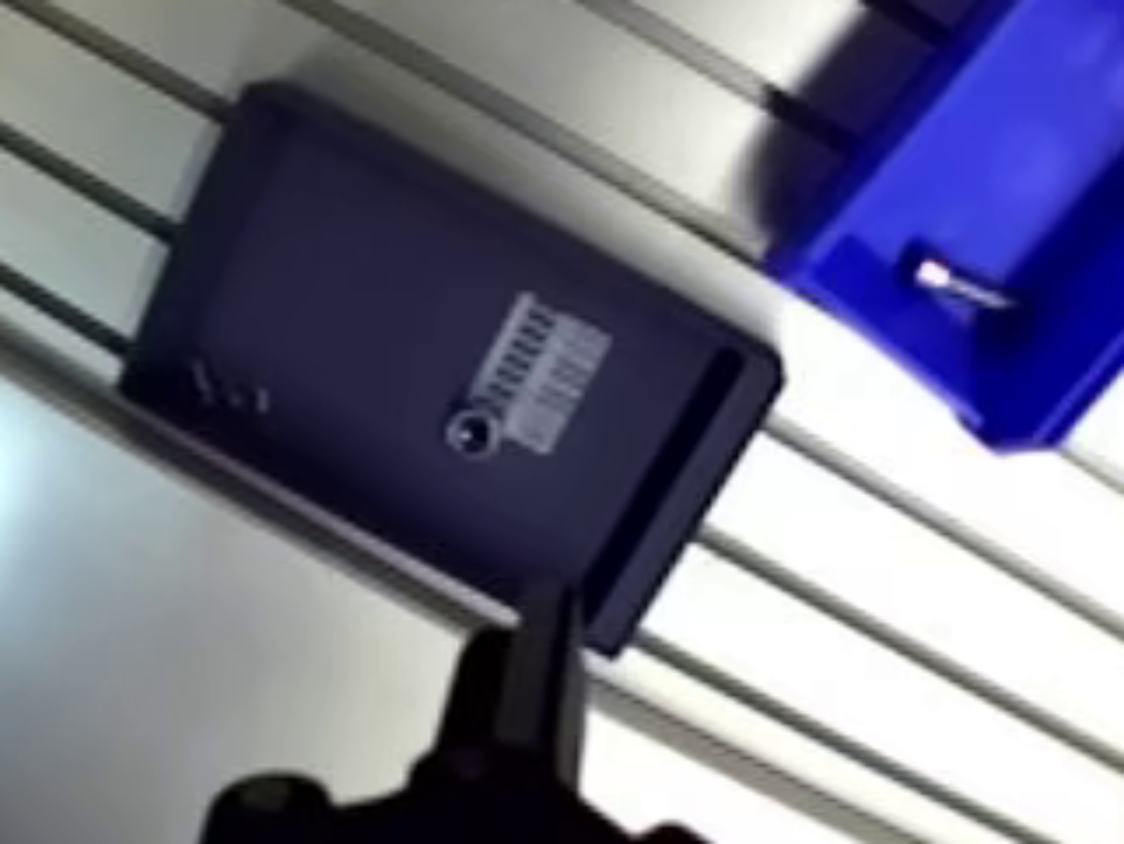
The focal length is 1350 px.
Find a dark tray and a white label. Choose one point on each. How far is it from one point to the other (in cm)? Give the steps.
Dark tray: pixel (302, 239), depth ≈ 46.3 cm
White label: pixel (533, 348), depth ≈ 47.4 cm
Offset in the image plane ≈ 9.2 cm
Depth offset = 47.4 - 46.3 = 1.1 cm
Distance = sqrt(offset in the image plane^2 + depth offset^2) = sqrt(9.2^2 + 1.1^2) = 9.3 cm
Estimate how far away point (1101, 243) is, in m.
0.453
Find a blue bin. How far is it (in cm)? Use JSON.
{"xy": [1094, 78], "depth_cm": 44.3}
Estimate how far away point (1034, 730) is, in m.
0.529
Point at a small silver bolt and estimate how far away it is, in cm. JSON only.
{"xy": [964, 285], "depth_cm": 46.2}
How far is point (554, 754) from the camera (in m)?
0.129
